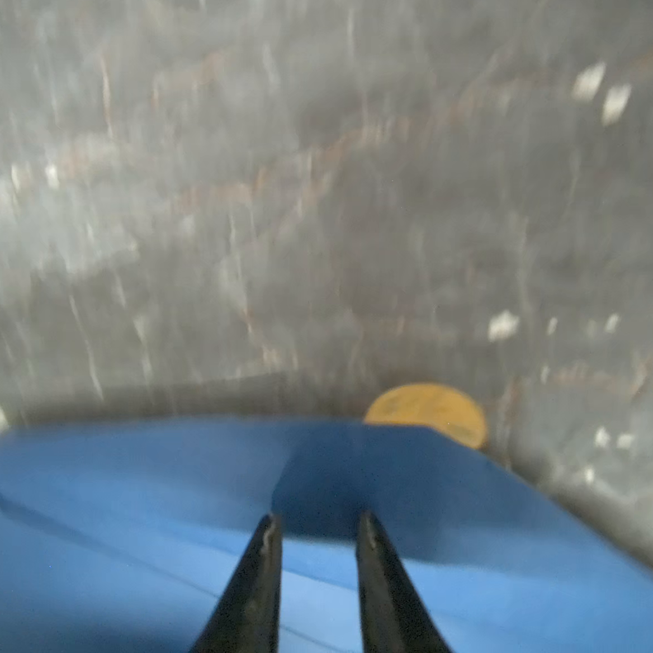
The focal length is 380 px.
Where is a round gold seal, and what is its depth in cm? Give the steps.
Location: (427, 415)
Edge pixels: (377, 397), (487, 423)
Apparent size = √((487 - 377)² + (423 - 397)²) = 113 px
Actual size ≈ 2.8 cm
Distance from the camera = focal length · actual size / apparent size = 380 · 2.8 / 113 = 9.4 cm
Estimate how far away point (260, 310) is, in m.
0.094
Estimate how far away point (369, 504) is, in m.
0.097
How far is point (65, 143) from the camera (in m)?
0.091
